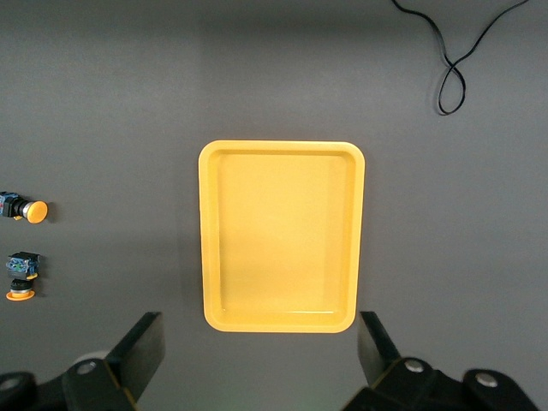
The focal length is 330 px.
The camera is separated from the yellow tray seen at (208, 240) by 0.555 m.
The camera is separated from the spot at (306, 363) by 0.627 m.
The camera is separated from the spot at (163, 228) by 0.579 m.
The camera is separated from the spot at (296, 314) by 0.603 m.
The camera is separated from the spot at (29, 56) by 0.527 m.
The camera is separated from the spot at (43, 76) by 0.533 m.
